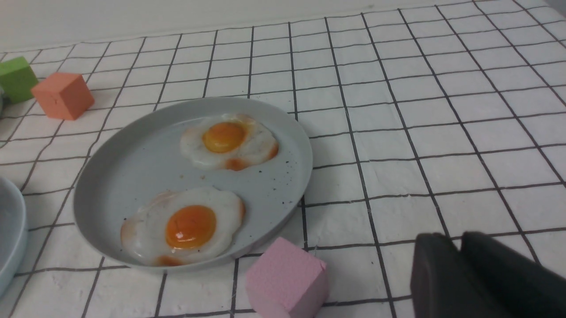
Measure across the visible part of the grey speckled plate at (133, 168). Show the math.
True size ≈ 18.4 cm
Edge pixels: (73, 209), (313, 161)
Size in the image = sqrt((313 - 73)^2 + (209 - 161)^2) = 245 px
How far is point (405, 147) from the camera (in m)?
0.335
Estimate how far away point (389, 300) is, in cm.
23.9
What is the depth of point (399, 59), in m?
0.433
